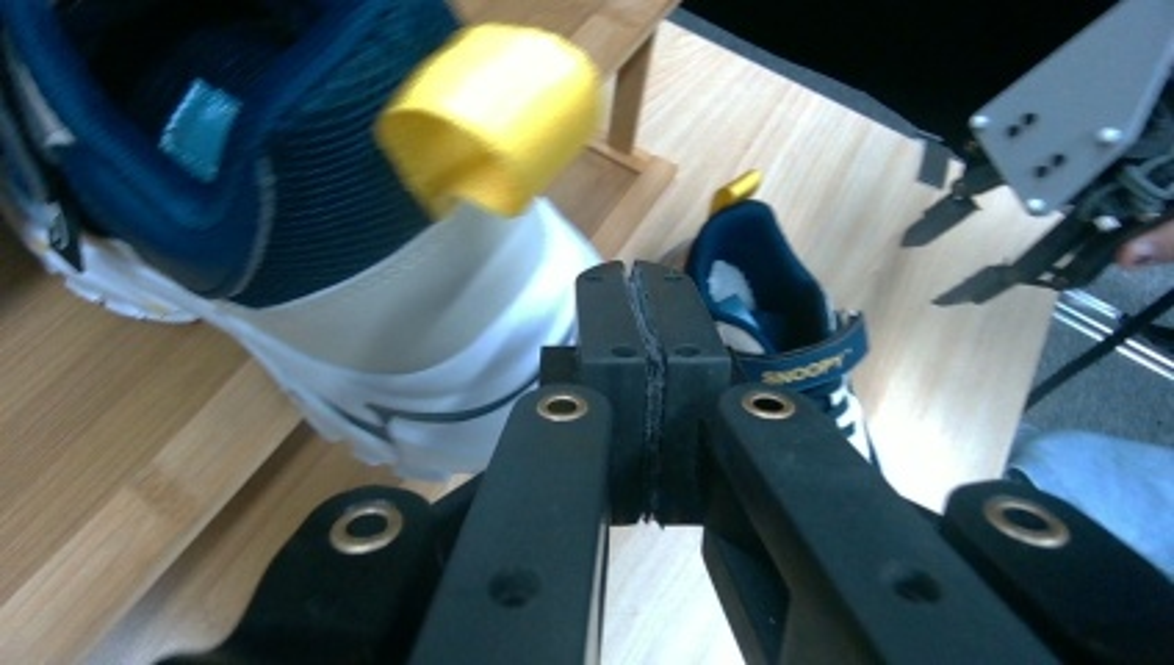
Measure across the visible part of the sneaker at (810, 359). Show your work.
Physical size ~ 14.8 cm
Opposite edges: (708, 219), (870, 440)
Apparent size = sqrt((870 - 708)**2 + (440 - 219)**2) = 274 px
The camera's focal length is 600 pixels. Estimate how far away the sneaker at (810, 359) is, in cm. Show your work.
Distance = focal length * physical size / apparent size = 600 * 14.8 / 274 = 32.4 cm
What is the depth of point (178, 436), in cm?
16.3
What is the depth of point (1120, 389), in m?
1.11
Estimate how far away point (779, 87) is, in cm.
50.7
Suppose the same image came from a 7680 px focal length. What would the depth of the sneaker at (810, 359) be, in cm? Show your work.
Distance = focal length * physical size / apparent size = 7680 * 14.8 / 274 = 414.8 cm
